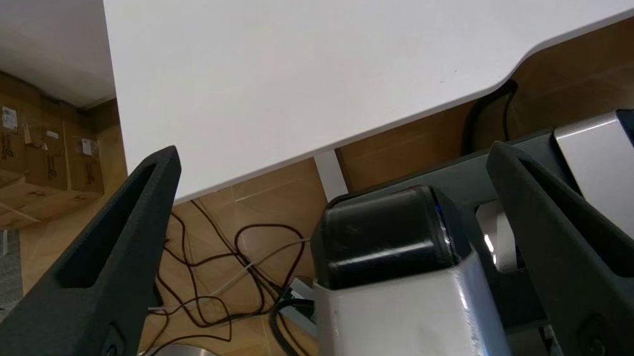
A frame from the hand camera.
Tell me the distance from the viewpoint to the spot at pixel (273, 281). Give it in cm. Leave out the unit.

115.9

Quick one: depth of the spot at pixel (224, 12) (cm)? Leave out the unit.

46.9

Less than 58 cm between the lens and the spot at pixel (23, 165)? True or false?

False

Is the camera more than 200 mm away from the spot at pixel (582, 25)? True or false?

True

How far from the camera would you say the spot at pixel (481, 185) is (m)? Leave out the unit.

0.374

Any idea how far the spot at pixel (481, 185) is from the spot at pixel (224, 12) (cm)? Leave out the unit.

33.9

